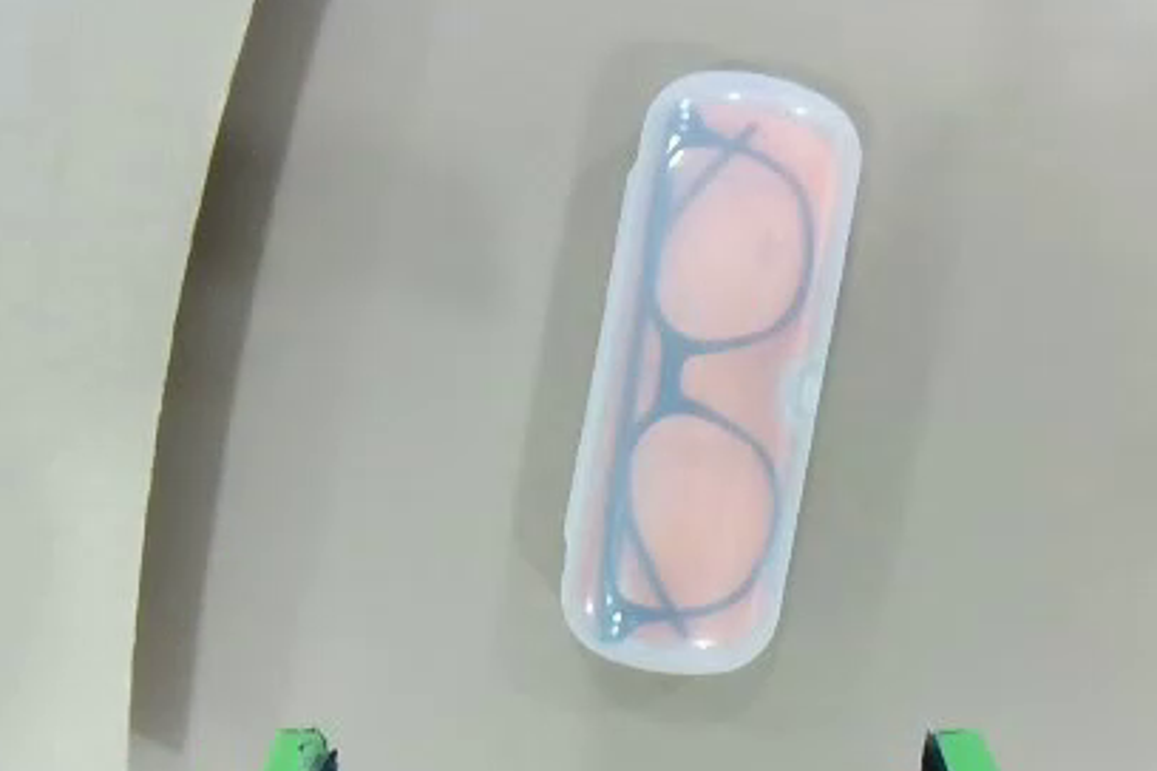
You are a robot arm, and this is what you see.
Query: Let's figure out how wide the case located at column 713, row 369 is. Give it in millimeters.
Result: 65 millimeters.
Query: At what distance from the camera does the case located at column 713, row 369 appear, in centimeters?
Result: 29.0 centimeters.
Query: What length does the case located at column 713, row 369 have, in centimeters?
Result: 17.8 centimeters.
